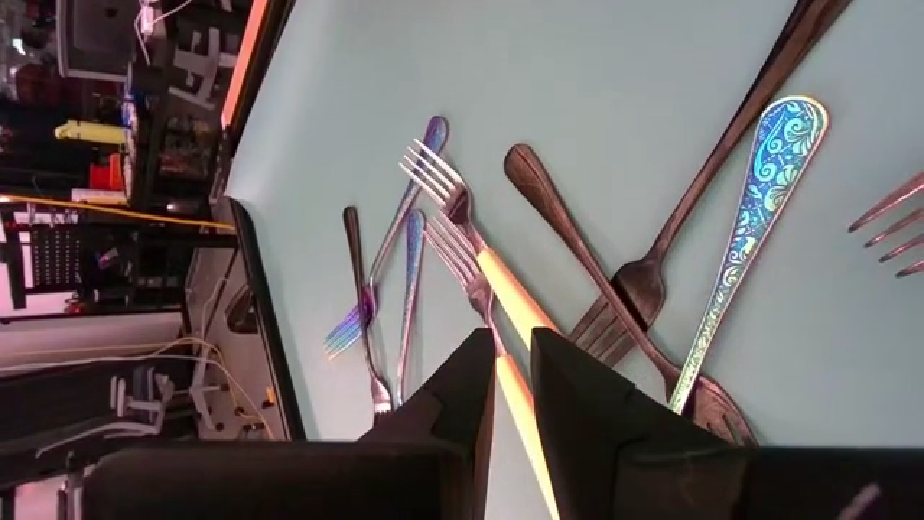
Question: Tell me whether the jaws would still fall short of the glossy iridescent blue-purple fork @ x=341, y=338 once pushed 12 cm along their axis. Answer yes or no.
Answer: yes

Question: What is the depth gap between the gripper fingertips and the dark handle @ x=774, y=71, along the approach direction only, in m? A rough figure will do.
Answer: 0.08 m or so.

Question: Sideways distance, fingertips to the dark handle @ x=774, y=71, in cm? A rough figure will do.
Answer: About 10 cm to the right, I think.

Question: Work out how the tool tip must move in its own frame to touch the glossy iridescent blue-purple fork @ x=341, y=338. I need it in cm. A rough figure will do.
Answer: Shift 12 cm to the left, 14 cm down and 25 cm forward.

